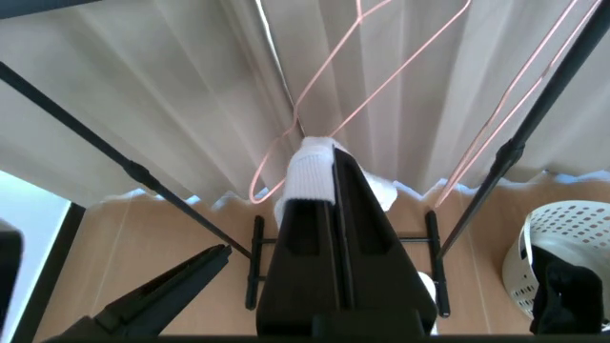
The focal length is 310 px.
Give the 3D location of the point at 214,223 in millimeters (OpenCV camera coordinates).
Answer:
(-437, 254, 1516)

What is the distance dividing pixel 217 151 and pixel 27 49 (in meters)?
0.56

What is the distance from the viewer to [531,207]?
1.24 meters

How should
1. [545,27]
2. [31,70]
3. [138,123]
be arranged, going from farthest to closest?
[138,123] → [31,70] → [545,27]

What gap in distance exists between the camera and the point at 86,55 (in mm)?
748

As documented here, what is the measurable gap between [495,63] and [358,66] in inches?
13.45

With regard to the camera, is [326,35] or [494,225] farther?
[494,225]

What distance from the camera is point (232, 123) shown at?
0.92 meters

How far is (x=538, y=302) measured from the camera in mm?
806

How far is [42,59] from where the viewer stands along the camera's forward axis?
2.508ft

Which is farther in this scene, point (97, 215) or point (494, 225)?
point (97, 215)

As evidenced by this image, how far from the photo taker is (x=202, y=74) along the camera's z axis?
0.76m

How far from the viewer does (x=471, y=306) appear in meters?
1.12

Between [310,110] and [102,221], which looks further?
[102,221]

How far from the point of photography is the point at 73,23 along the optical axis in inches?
26.12

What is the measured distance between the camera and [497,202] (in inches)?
50.58

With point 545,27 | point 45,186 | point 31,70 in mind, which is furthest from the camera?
point 45,186

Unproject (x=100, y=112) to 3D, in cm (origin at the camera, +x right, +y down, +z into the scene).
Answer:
(-62.8, -18.1, 94.4)

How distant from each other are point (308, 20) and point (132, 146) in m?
0.82

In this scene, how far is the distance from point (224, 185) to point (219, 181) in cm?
4.7

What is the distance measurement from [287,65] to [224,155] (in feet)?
1.70

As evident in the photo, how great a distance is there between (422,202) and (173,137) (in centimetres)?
103.6

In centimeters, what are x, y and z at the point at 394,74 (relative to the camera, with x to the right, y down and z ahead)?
(22.1, -23.8, 76.0)
